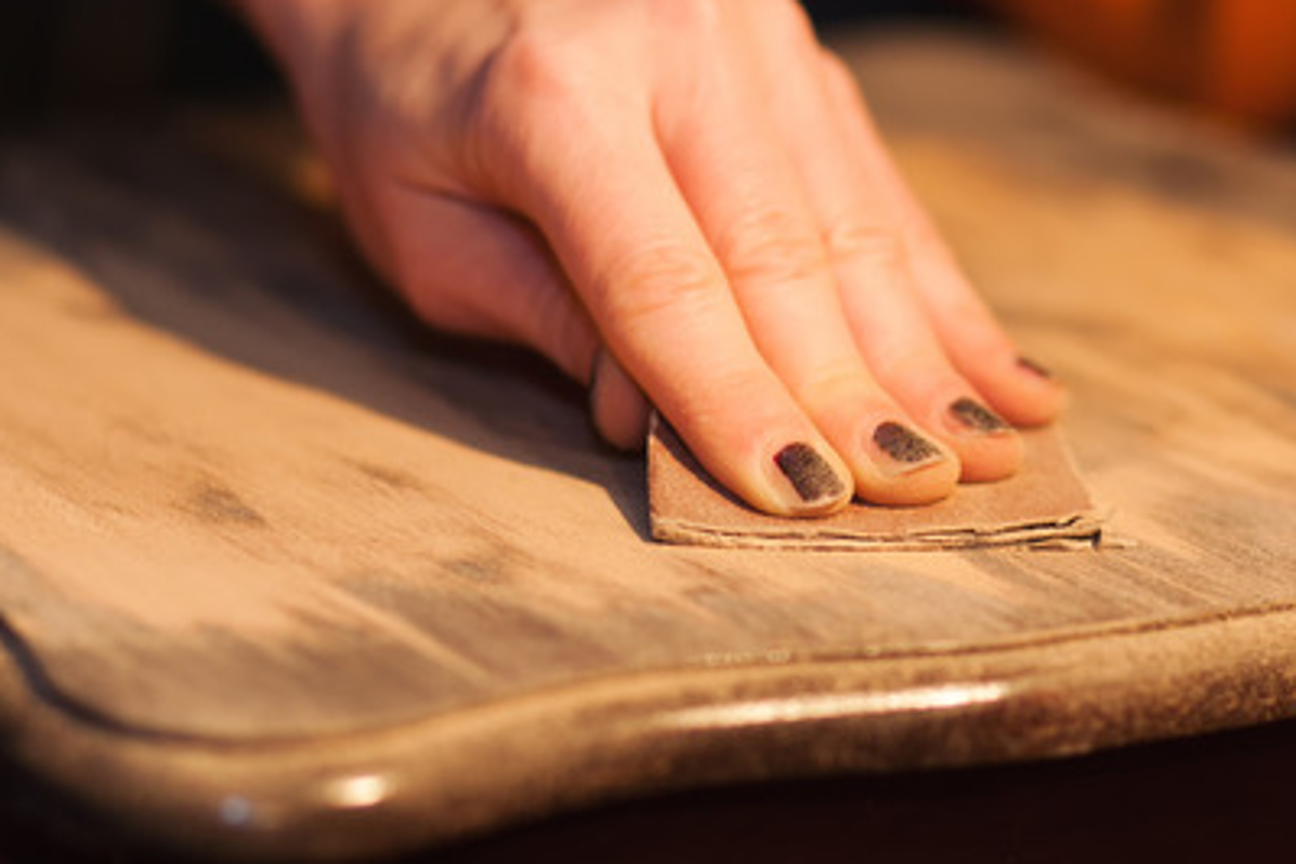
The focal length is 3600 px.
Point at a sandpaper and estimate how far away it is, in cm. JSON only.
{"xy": [881, 527], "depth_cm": 67.0}
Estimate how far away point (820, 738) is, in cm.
60.9
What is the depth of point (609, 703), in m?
0.598
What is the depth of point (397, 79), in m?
0.758
